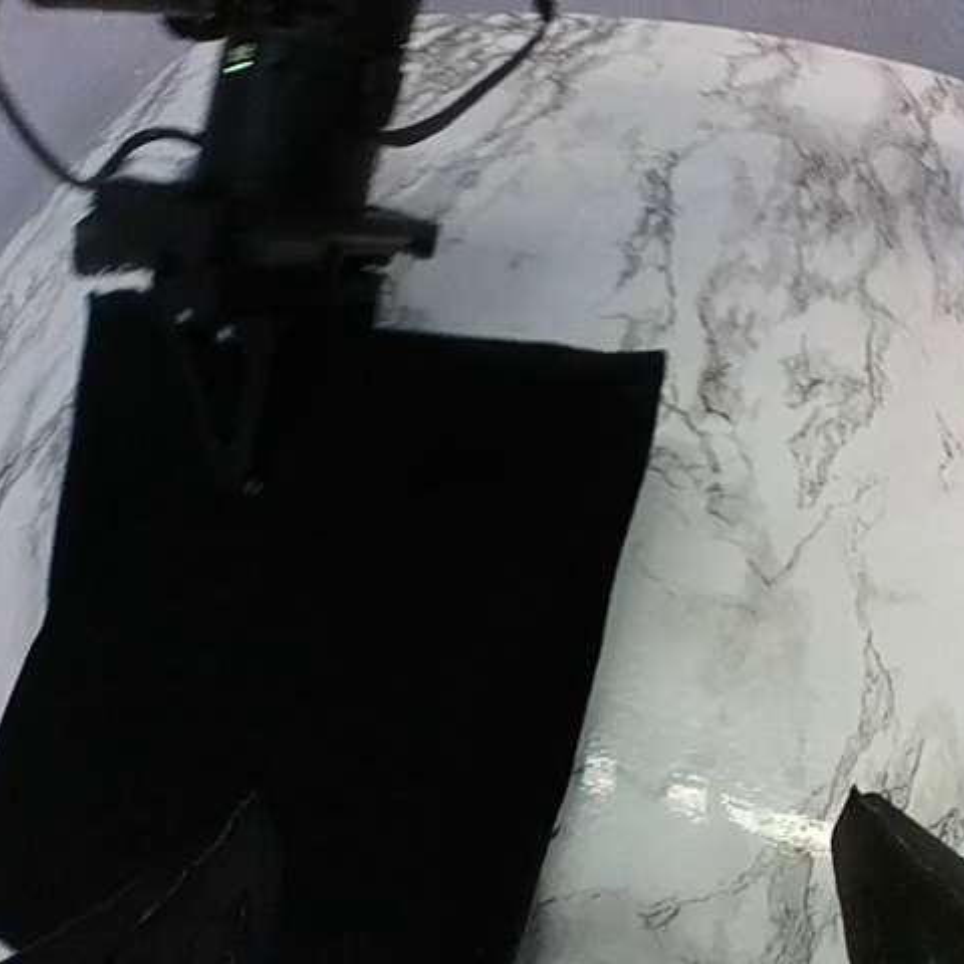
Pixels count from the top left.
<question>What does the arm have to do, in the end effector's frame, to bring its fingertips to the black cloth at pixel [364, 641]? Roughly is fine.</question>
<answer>Left by 3 inches, down by 2 inches, forward by 5 inches</answer>
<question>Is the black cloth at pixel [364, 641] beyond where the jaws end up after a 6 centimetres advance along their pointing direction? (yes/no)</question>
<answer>Yes</answer>
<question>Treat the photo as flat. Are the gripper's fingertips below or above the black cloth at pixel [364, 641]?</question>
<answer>Below</answer>
